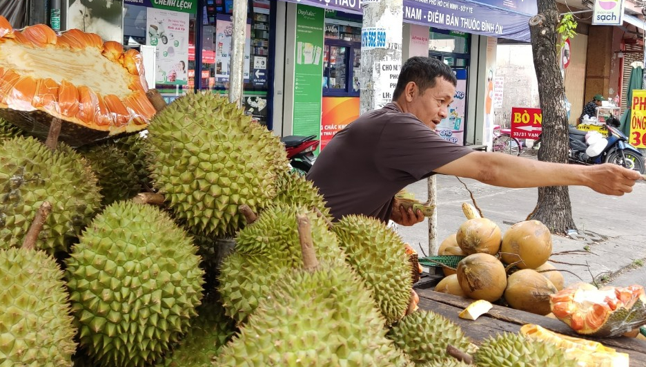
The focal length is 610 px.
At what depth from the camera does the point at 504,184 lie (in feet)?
8.64

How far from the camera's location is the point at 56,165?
1.50 meters

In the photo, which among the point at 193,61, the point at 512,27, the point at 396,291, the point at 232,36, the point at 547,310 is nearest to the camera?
the point at 396,291

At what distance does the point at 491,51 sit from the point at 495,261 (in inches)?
514

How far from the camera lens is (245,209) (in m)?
1.51

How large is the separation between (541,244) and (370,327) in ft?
7.36

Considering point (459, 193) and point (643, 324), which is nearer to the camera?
point (643, 324)

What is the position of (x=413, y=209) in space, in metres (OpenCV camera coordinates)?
(0.50, 0.14, 3.35)

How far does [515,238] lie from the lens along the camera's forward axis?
3186 mm

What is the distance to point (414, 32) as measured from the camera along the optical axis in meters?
12.5

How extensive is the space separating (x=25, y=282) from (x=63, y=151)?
0.48 m

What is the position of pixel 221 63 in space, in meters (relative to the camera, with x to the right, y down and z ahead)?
(-1.51, -1.78, 9.07)

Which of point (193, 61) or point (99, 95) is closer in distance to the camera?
point (99, 95)

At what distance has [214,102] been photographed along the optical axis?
5.45ft

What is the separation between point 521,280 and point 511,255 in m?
0.29

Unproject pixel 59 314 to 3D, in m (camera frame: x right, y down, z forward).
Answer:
(-0.54, 0.27, 1.24)

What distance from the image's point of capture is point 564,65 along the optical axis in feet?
51.4

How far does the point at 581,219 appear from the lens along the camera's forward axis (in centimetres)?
871

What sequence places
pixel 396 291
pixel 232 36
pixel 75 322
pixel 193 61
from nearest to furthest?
pixel 75 322 < pixel 396 291 < pixel 232 36 < pixel 193 61

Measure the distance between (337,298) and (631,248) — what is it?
276 inches

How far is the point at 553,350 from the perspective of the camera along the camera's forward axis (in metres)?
1.47

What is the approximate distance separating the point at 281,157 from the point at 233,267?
0.46 metres

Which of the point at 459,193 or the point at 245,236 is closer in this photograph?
the point at 245,236
